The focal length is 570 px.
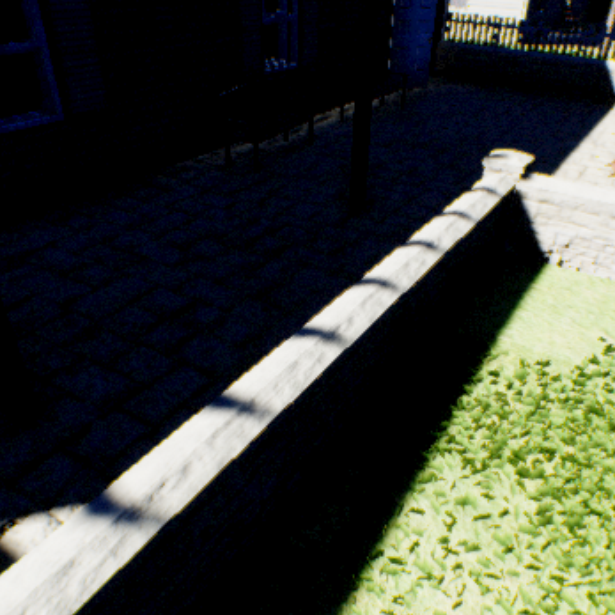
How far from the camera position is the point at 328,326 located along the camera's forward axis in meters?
3.60

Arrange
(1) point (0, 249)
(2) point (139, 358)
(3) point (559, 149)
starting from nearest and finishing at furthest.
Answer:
(2) point (139, 358) → (1) point (0, 249) → (3) point (559, 149)

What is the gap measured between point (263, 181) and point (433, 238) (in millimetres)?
4148

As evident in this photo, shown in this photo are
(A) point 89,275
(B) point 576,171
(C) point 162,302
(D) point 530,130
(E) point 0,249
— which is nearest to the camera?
(C) point 162,302

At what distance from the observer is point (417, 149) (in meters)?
9.94

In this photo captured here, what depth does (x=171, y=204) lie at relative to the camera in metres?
7.55

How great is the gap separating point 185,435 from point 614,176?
8.68 m

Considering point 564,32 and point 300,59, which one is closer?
point 300,59

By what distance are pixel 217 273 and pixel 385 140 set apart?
5.64 metres

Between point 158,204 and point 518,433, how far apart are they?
5.40 metres

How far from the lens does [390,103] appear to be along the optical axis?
12.9 metres

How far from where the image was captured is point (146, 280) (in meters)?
5.82

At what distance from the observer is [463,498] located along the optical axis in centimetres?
356

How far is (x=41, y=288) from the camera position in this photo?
5.68m

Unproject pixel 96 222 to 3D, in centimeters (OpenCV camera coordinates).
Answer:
(-249, -99, 702)

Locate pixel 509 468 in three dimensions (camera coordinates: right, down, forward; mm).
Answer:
(1422, 1135, 3828)

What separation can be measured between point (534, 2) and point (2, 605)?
25.9 metres

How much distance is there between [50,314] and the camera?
5.27 metres

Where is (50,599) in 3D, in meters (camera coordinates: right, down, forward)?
(-0.94, 1.08, 2.09)

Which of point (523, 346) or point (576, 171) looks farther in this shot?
point (576, 171)

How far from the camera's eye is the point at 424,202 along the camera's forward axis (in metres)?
7.79

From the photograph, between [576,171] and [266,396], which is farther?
[576,171]

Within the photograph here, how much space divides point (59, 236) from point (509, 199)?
5083 mm
